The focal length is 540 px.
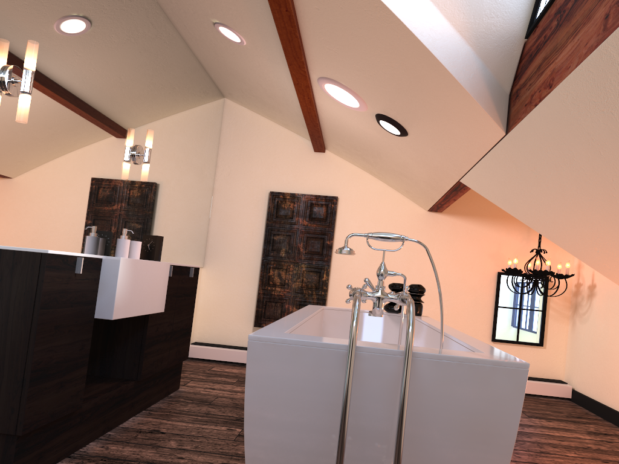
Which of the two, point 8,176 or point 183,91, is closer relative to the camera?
point 8,176

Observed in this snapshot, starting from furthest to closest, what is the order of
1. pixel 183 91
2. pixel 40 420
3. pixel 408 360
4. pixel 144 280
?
pixel 183 91, pixel 144 280, pixel 40 420, pixel 408 360

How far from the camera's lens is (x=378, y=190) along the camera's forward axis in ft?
16.5

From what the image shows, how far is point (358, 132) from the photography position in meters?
3.91

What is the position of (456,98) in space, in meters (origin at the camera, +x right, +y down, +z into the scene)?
(0.66, -0.69, 2.39)

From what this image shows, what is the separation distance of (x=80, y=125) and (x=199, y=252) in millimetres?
2334

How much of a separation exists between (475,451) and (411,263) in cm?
345

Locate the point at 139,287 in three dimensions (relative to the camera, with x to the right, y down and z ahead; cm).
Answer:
(-80, 16, 251)

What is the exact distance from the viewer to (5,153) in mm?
2150

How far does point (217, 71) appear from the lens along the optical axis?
14.6 ft

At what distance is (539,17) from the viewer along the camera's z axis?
6.82 ft

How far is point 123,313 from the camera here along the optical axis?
237 centimetres

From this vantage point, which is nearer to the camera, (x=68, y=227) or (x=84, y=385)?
(x=84, y=385)

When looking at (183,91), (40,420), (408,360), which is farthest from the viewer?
(183,91)

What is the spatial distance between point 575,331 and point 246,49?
358 cm

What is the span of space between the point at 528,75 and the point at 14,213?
220 cm

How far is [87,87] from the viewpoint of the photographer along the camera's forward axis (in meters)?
2.72

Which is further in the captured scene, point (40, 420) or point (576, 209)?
point (576, 209)

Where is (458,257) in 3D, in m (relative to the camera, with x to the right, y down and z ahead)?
(1.37, 0.03, 4.92)

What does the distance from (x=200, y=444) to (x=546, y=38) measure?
90.3 inches

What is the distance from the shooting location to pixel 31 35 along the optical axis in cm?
225

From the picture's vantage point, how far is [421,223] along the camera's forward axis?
16.3 ft

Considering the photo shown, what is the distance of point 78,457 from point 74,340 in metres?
0.53
